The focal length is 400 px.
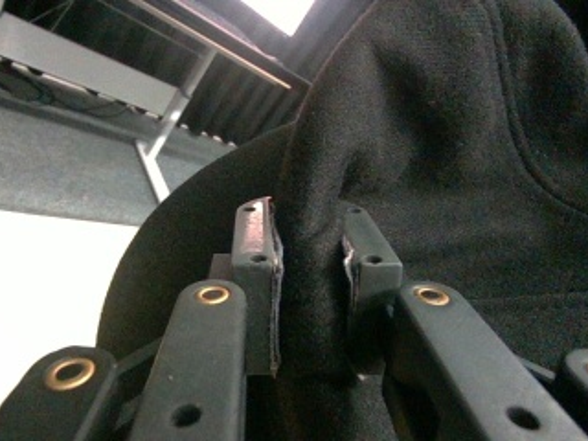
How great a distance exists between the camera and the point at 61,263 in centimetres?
41.3

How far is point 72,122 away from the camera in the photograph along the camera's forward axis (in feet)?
5.647

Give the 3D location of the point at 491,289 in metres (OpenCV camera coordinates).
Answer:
(0.079, 0.028, 0.167)

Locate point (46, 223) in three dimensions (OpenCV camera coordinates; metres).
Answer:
(-0.288, 0.003, 0.441)

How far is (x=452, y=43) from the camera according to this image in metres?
0.145

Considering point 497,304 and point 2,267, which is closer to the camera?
point 497,304

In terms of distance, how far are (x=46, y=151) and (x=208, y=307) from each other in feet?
5.589

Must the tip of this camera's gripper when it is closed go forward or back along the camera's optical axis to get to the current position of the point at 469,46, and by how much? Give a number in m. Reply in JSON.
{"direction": "forward", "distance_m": 0.033}

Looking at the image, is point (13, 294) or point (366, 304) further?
point (13, 294)

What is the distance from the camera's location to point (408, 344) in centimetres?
6.9

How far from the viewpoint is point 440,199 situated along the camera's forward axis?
162 mm

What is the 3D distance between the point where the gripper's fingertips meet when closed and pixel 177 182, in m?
1.873

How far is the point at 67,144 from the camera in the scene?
1.577 meters

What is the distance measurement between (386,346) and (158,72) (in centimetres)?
213.1

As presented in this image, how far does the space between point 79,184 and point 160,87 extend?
55.2 centimetres

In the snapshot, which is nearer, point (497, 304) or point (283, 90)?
point (497, 304)

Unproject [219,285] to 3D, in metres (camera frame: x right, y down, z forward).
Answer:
(-0.014, 0.012, 0.075)

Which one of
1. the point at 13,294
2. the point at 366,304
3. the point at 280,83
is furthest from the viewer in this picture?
the point at 280,83

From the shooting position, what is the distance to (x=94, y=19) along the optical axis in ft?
5.456

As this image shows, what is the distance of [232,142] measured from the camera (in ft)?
8.531

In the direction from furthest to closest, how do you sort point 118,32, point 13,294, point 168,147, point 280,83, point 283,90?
point 283,90 → point 168,147 → point 118,32 → point 280,83 → point 13,294

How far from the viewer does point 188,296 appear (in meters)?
0.071

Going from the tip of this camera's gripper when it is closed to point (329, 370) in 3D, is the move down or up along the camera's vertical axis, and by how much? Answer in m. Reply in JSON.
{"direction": "down", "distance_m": 0.024}

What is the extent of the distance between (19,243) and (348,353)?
1.420 ft

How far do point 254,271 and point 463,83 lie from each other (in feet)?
0.377

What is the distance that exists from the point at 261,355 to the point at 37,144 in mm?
1724

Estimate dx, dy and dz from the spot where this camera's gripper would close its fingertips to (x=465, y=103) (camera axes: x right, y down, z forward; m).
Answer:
(0.061, -0.049, 0.033)
